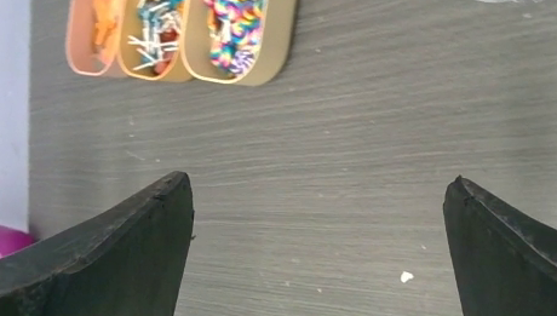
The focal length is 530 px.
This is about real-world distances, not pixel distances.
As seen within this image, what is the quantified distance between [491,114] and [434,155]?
0.051m

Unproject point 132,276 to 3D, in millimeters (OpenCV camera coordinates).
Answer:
(-29, 23, 108)

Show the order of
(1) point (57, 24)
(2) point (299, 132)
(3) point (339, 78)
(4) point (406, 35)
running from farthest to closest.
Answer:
1. (1) point (57, 24)
2. (2) point (299, 132)
3. (3) point (339, 78)
4. (4) point (406, 35)

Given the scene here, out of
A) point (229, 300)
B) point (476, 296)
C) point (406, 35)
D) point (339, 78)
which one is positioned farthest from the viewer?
point (229, 300)

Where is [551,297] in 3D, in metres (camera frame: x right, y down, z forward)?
(0.042, 0.021, 0.077)

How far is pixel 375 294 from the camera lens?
40.6cm

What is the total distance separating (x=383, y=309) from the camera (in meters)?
0.402

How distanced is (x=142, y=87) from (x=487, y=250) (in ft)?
1.773

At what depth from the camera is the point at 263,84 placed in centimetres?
48.2

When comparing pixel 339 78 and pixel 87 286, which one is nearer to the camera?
pixel 87 286

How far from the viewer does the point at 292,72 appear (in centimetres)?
45.9

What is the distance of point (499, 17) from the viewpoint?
34.0 cm

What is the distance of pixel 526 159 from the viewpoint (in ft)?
1.083

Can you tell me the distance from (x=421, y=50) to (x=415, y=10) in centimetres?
3.1

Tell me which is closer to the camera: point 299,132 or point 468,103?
point 468,103

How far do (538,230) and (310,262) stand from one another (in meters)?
0.359

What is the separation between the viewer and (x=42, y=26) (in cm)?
75.3

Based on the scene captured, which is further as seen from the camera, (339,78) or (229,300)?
(229,300)

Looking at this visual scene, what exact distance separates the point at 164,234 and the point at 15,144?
80.9 centimetres

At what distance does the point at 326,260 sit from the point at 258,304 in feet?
0.295

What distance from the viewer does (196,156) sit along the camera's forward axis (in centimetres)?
54.1

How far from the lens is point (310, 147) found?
1.467ft

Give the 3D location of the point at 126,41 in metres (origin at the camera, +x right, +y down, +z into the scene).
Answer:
(-0.158, -0.123, 0.560)
